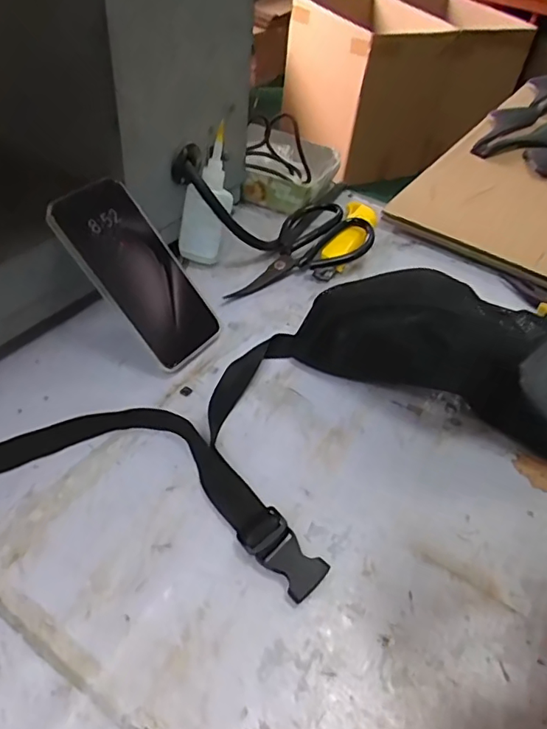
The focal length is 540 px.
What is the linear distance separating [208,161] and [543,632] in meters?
0.489

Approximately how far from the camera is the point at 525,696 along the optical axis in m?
0.310

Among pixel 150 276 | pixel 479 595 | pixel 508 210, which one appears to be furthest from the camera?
pixel 508 210

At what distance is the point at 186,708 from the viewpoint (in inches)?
11.48

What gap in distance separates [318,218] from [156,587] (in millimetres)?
480

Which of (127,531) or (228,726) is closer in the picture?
(228,726)

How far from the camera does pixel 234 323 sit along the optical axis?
1.700ft

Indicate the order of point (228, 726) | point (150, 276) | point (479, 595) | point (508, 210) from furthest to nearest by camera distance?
point (508, 210) → point (150, 276) → point (479, 595) → point (228, 726)

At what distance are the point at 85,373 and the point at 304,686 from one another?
29.3 cm

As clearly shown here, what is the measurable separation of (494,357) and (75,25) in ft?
1.328

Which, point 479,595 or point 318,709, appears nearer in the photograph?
point 318,709

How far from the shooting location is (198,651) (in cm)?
31.2

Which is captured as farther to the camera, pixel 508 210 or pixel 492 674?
pixel 508 210

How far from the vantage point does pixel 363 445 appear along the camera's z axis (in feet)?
1.402

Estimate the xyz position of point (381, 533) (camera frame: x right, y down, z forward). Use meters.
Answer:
(0.075, 0.117, 0.374)

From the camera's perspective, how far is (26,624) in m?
0.314

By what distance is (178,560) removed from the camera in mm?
349

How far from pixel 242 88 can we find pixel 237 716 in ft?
1.821

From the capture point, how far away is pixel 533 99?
3.287ft

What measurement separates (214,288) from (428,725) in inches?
15.72

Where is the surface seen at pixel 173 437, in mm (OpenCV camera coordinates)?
(-77, 56, 415)

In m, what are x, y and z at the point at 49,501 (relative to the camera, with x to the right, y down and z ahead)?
(-0.153, 0.094, 0.368)

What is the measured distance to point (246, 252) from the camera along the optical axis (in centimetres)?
60.9
